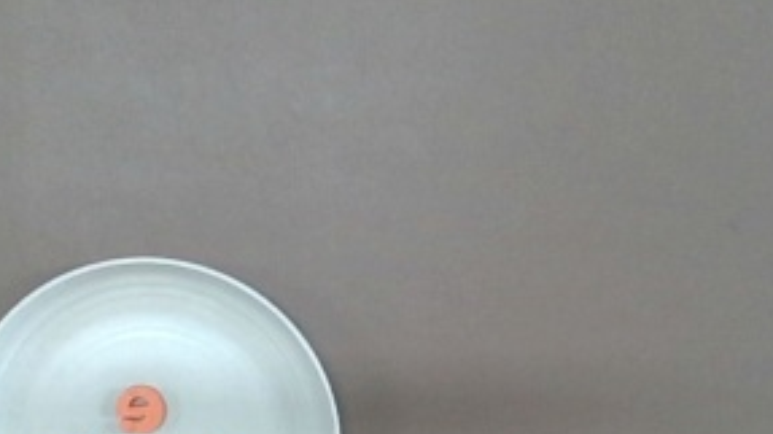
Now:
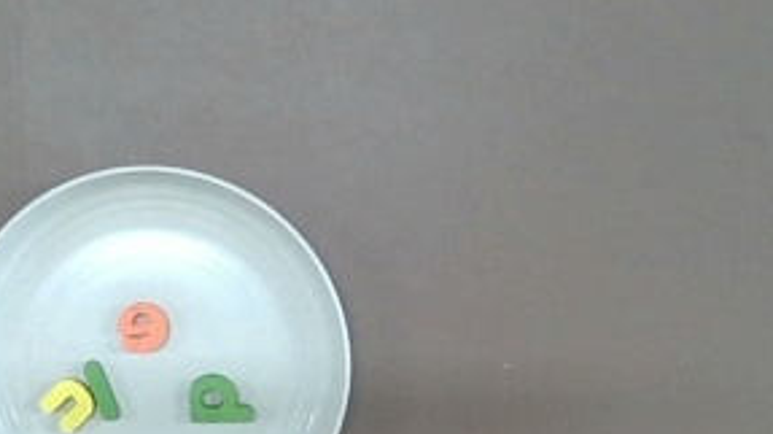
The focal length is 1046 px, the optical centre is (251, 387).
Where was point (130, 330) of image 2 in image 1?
[128, 412]
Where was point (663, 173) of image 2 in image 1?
[642, 259]
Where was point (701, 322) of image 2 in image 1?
[680, 400]
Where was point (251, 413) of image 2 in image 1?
out of view
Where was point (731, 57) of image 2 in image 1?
[705, 149]
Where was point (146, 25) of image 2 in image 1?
[143, 120]
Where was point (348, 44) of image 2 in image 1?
[337, 137]
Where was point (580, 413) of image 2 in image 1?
out of view
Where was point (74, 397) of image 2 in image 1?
out of view
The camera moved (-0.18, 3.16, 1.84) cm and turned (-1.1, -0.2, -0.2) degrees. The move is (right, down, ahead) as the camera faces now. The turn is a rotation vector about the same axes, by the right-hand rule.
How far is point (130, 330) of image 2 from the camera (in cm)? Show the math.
In image 1: (128, 412)
Lens distortion: small
Without the rotation = (128, 412) rotated by (1.1, 0.2, 0.2) degrees = (132, 391)
Shift in y = 391 - 330 = 61 px
Pixels from centre = 391 - 387 = 4 px
Depth = (focal length * move down - pixels from centre * move ahead) / shift = (1046 * 3.16 - 4 * 1.84) / 61 = (3305.36 - 7.36) / 61 = 3298 / 61 = 54.1 cm
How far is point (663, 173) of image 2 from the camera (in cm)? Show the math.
In image 1: (642, 259)
Lens distortion: small
Without the rotation = (642, 259) rotated by (1.1, 0.2, 0.2) degrees = (648, 240)
Shift in y = 240 - 173 = 67 px
Pixels from centre = 240 - 387 = -147 px
Depth = (focal length * move down - pixels from centre * move ahead) / shift = (1046 * 3.16 - (-147) * 1.84) / 67 = (3305.36 - (-270.48)) / 67 = 3575.84 / 67 = 53.4 cm
